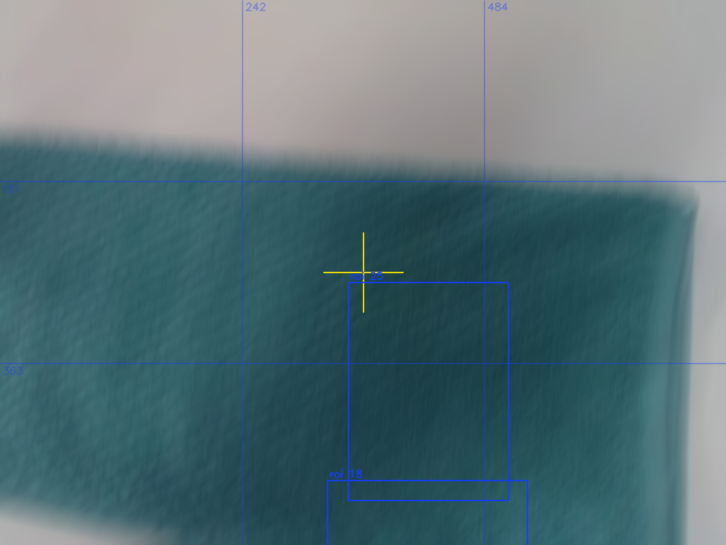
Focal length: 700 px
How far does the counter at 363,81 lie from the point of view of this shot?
314 mm
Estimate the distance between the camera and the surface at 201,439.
294 mm
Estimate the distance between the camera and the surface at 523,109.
302 mm
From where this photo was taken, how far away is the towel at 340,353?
292 mm
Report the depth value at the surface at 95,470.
299 mm
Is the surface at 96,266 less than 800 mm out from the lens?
yes
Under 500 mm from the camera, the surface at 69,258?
yes
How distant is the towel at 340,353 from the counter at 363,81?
121 mm
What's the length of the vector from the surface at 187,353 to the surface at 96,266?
58 mm
